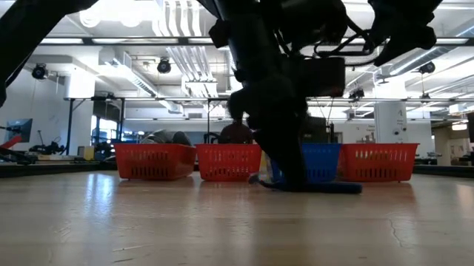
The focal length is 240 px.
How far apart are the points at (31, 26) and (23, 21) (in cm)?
1.2
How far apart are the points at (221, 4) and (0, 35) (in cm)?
32.6
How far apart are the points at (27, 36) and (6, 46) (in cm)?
3.1
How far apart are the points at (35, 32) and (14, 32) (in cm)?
2.6
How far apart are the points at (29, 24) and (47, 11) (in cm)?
3.3
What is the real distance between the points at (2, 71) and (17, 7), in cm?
10.2
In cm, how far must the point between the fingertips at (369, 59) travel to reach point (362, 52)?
3.1
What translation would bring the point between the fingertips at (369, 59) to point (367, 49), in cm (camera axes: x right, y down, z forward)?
-1.9, -1.0, -2.7
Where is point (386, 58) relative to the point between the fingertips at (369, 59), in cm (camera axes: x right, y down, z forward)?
3.4, -0.3, 0.5
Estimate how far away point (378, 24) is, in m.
0.403
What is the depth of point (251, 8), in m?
0.322
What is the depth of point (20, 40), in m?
0.362
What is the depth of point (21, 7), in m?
0.347
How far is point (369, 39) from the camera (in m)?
0.413
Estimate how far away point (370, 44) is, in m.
0.411
